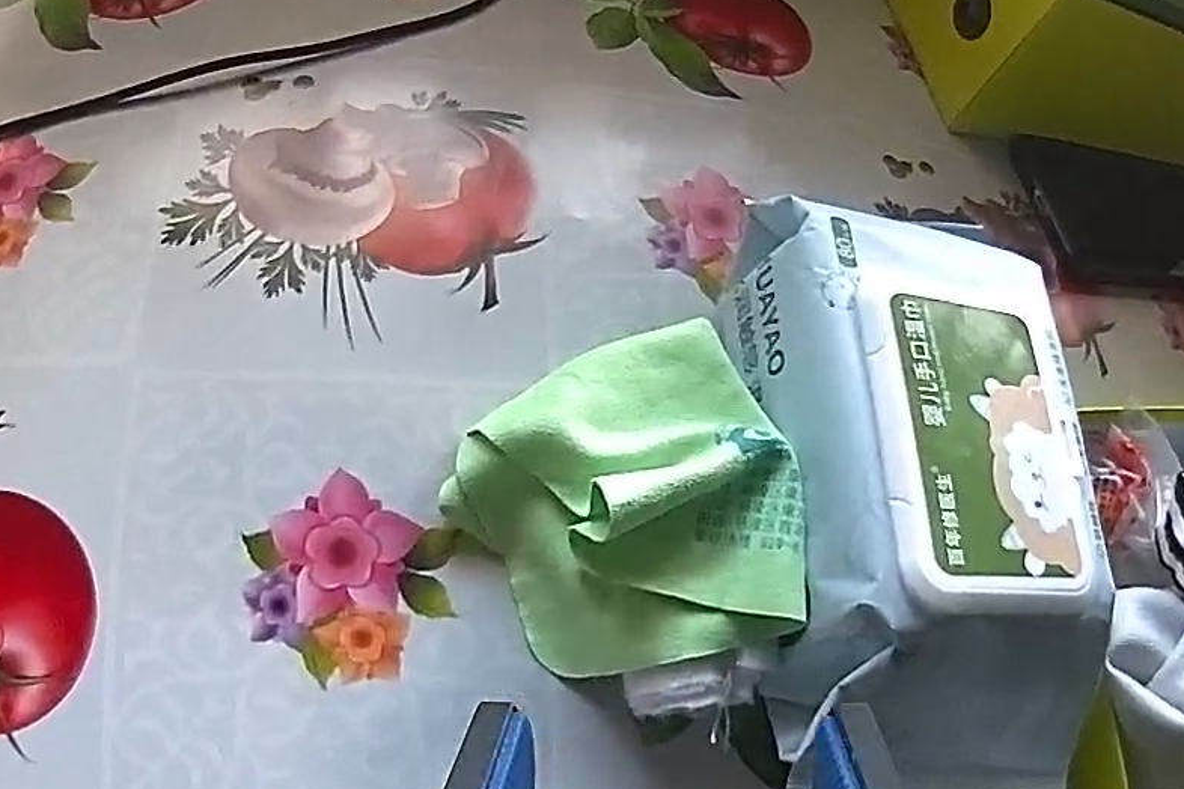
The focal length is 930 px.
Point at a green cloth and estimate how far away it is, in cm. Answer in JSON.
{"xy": [633, 494], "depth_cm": 21.8}
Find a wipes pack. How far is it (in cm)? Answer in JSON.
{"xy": [900, 351], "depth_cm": 23.4}
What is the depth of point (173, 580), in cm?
22.0
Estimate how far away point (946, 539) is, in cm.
21.6
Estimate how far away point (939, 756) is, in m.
0.236
